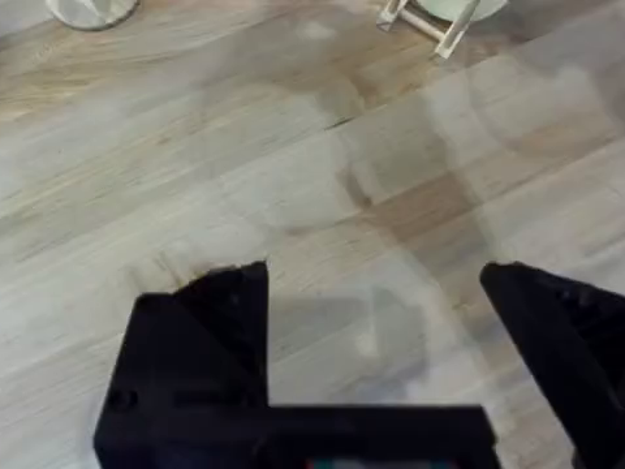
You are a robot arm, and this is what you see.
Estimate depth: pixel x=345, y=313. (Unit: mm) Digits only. 443
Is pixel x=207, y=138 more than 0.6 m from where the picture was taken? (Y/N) N
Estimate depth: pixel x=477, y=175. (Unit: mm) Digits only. 492
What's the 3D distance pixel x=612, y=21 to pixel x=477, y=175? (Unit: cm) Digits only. 25
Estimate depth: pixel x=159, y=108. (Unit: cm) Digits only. 46
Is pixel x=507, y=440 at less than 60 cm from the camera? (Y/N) Y
